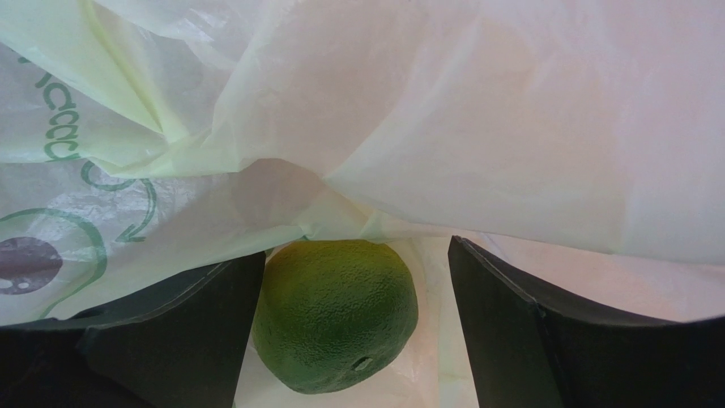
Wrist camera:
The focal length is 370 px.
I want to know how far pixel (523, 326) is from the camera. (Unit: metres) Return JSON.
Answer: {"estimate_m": 0.083}
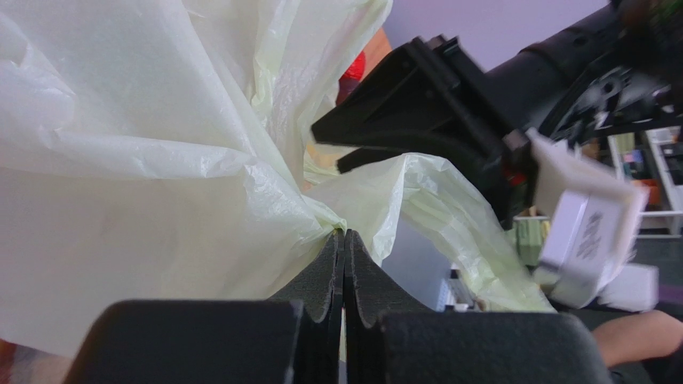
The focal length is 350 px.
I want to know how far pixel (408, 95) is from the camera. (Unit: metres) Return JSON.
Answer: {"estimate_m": 0.197}
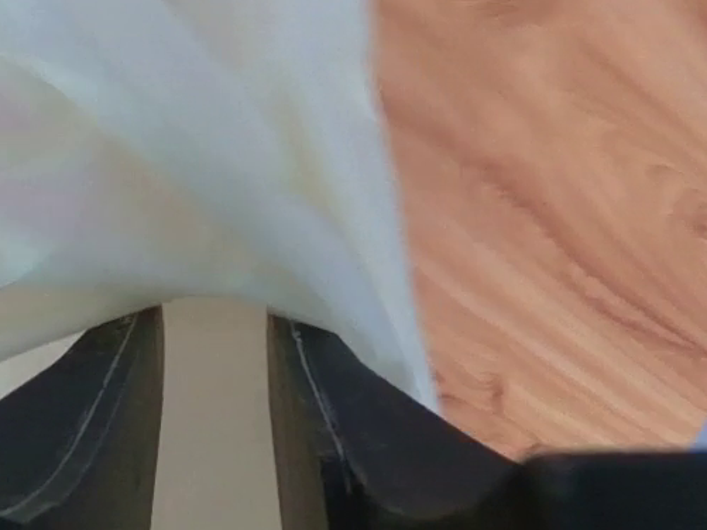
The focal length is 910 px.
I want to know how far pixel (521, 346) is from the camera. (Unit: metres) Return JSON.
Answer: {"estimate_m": 0.383}
